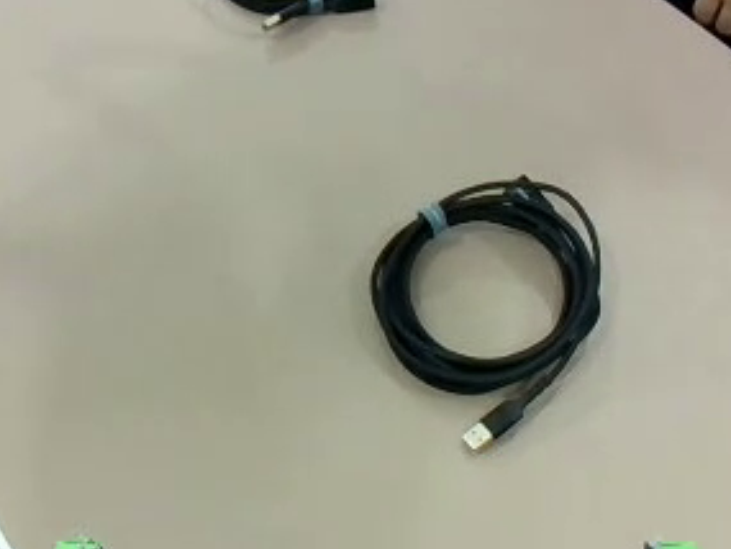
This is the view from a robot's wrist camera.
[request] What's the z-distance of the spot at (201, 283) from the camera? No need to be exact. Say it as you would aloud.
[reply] Fifty-five centimetres
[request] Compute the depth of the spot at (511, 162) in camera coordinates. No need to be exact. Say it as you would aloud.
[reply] Sixty centimetres
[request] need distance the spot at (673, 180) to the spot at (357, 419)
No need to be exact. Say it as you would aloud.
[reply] Twenty-seven centimetres
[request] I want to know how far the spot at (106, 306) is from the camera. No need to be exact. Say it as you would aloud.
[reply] Fifty-five centimetres
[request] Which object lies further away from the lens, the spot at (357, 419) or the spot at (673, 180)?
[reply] The spot at (673, 180)
